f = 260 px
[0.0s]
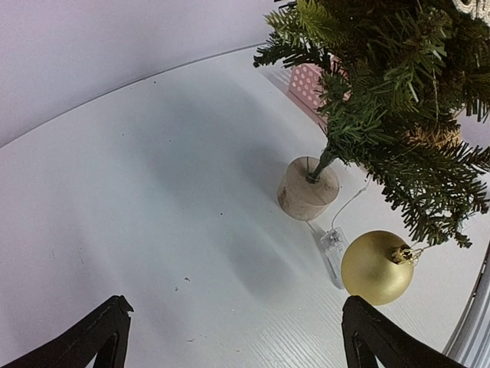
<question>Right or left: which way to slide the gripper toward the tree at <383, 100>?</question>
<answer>right</answer>
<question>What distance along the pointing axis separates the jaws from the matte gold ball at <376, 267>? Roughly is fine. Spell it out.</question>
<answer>five centimetres</answer>
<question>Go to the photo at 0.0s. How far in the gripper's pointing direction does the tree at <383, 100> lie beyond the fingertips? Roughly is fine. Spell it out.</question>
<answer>six centimetres</answer>
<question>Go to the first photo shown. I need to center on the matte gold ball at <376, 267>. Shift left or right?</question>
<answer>right</answer>
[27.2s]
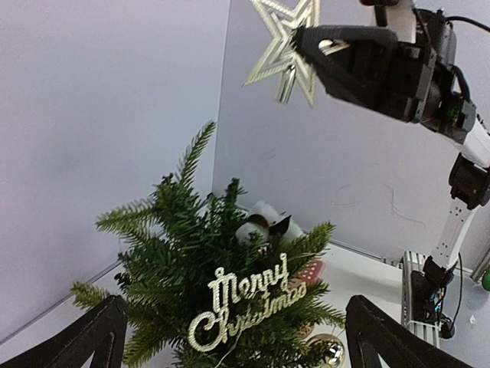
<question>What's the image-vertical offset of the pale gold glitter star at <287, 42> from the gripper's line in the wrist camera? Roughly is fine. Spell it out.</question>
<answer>up ten centimetres</answer>
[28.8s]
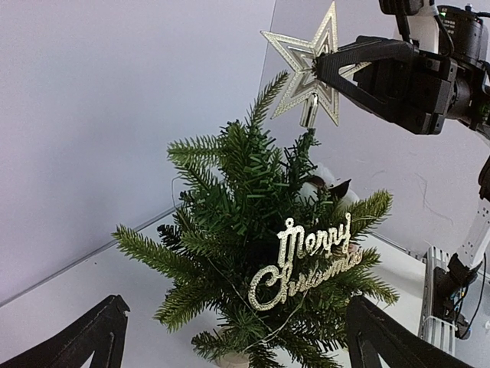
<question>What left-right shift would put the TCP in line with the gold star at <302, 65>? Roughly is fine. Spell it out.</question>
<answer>right four centimetres</answer>
